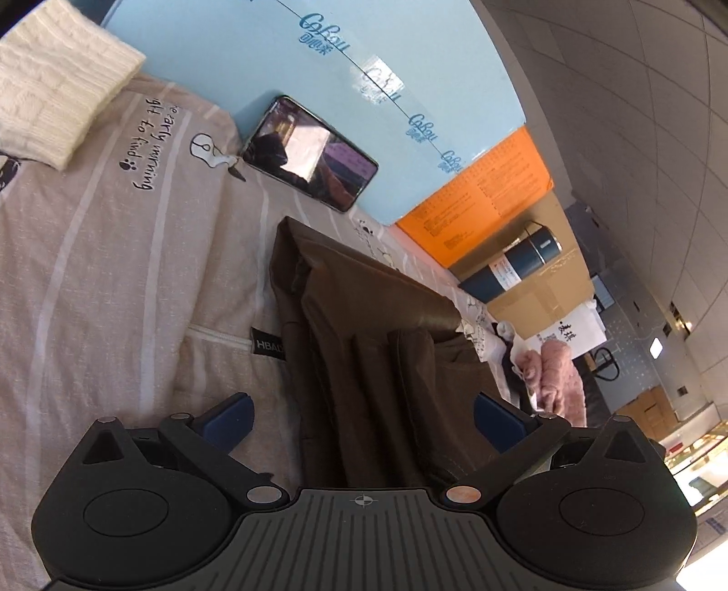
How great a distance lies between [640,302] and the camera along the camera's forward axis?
173.06 inches

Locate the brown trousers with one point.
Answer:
(364,328)

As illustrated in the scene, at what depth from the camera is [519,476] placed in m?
0.065

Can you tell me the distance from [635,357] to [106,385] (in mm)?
6986

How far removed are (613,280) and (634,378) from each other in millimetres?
1852

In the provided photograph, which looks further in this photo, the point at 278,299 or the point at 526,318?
the point at 526,318

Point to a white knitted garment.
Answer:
[55,82]

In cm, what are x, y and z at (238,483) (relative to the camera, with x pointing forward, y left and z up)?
(6.3, 2.8, -3.7)

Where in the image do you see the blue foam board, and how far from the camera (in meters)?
(319, 82), 0.254 meters

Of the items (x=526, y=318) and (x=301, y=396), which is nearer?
(x=301, y=396)

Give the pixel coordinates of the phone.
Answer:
(310,148)

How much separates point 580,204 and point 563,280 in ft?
19.207

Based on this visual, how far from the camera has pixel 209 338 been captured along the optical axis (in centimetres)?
14.0

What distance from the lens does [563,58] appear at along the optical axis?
2153mm

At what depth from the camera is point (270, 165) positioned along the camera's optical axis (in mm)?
287

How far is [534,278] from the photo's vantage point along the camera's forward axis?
695 millimetres

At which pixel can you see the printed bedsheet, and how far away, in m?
[114, 237], 0.114 m

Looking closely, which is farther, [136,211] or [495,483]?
[136,211]

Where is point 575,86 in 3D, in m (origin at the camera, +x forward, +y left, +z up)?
(2.381, -2.141, 2.307)

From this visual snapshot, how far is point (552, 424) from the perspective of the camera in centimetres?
8.6

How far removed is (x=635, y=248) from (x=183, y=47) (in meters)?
5.435

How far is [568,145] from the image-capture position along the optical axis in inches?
149.30
